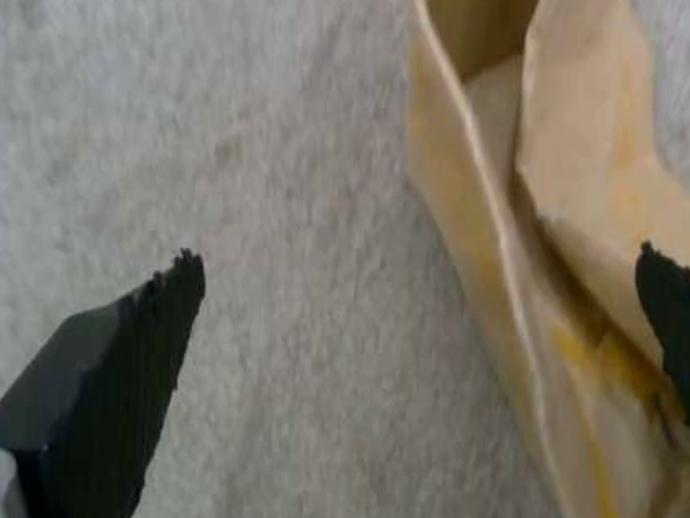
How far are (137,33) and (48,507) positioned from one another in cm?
14.8

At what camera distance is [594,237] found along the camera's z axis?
15.0 centimetres

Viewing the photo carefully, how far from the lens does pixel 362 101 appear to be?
0.184 metres

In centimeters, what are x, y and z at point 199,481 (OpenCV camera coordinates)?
(-4.2, 4.8, 15.5)

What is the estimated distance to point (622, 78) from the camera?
0.170 m

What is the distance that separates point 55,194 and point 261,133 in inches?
2.64

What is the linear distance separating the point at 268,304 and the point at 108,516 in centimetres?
8.6

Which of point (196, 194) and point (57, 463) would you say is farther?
point (196, 194)

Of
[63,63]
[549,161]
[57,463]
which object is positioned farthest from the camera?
[63,63]

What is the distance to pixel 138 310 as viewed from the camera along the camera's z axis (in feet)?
0.321

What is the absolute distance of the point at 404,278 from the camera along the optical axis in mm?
170

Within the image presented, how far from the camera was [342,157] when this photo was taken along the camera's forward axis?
179 millimetres

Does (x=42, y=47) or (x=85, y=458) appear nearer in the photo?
(x=85, y=458)

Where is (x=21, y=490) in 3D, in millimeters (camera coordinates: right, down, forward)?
(-42, 23, 72)

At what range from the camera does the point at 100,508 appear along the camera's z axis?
82mm

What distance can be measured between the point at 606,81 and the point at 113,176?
0.528 feet

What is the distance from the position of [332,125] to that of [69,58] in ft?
0.302

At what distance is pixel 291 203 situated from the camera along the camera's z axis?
0.576ft

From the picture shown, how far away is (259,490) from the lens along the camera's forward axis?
0.155 meters

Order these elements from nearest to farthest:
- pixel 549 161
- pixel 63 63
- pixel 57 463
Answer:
pixel 57 463
pixel 549 161
pixel 63 63

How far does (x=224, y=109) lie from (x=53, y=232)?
0.061 meters

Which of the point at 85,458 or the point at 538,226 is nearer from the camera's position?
the point at 85,458

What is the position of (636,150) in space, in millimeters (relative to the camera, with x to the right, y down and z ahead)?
(99, -28, 174)
